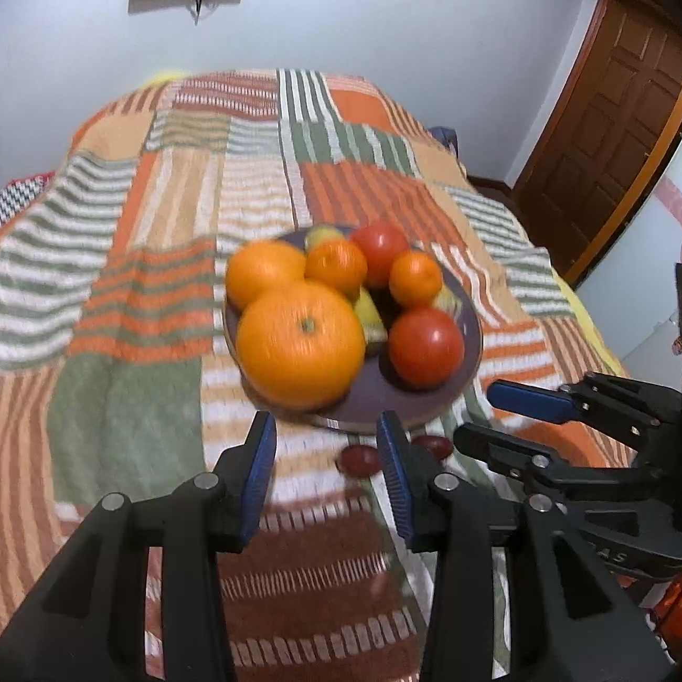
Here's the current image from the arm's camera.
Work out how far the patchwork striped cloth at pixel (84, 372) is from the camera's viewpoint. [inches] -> 6.5 inches
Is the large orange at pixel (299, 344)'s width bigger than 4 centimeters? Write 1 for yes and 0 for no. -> 1
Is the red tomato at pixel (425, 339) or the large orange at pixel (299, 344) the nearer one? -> The large orange
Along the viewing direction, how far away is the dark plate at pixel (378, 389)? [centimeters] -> 20.7 centimeters
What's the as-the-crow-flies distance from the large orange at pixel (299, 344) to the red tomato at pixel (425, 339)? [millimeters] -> 76 millimeters
